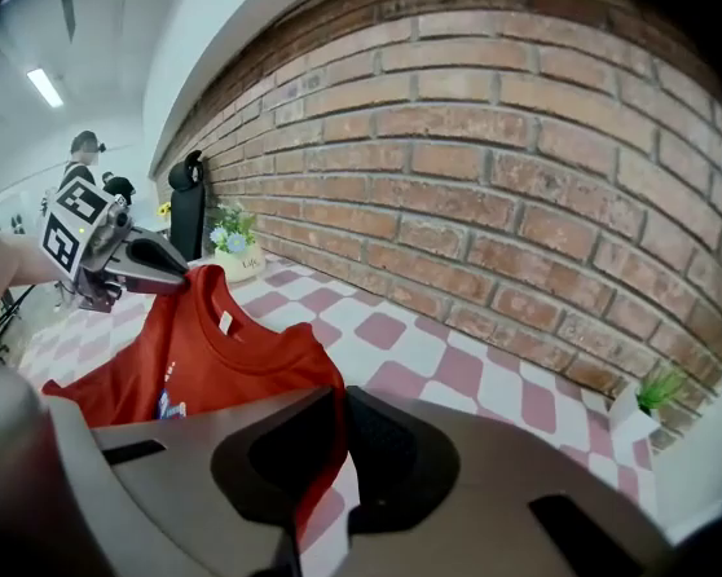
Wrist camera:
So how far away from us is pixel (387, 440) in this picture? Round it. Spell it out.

Seven centimetres.

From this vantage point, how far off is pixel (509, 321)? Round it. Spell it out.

Twenty-eight centimetres.

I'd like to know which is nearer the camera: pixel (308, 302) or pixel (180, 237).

Pixel (308, 302).

